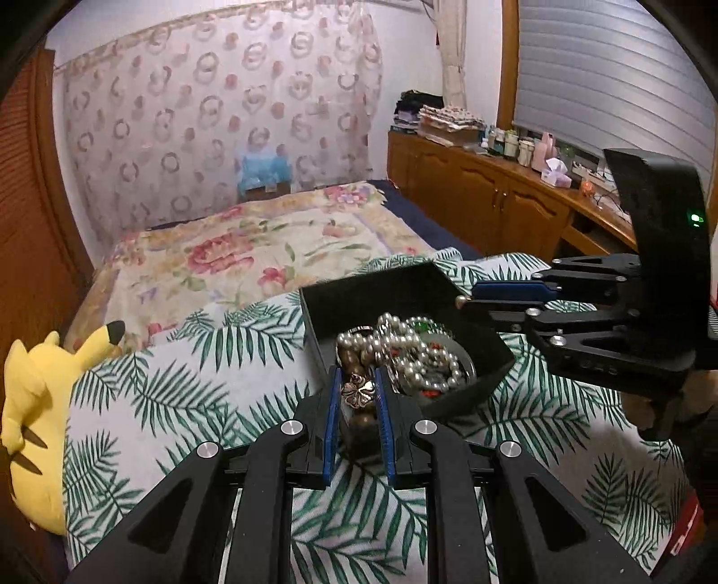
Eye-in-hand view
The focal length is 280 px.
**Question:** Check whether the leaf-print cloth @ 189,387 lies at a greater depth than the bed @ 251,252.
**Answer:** no

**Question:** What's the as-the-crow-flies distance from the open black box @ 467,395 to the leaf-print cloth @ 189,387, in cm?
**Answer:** Straight line: 23.1 cm.

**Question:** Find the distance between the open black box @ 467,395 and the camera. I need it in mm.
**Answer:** 171 mm or so.

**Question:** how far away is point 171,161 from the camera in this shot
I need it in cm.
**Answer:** 132.9 cm from the camera.

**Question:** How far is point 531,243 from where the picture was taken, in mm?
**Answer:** The depth is 1129 mm.

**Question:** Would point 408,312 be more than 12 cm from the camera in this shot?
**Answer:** yes

